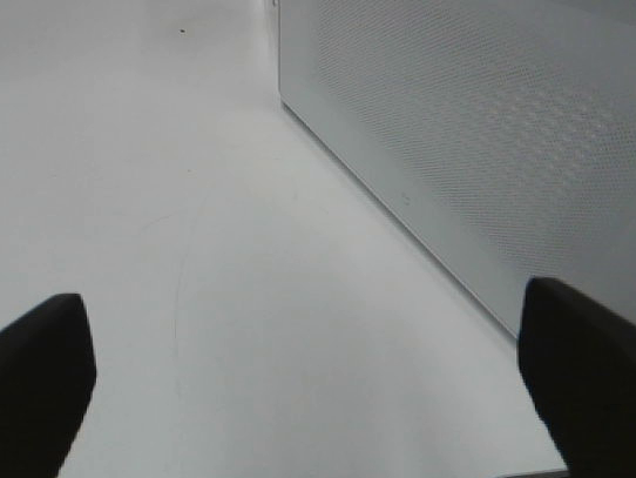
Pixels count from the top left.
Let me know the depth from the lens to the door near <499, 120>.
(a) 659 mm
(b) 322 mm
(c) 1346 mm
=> b
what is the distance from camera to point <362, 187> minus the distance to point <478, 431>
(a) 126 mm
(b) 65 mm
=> a
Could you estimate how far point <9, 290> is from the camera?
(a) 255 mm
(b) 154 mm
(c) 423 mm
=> c
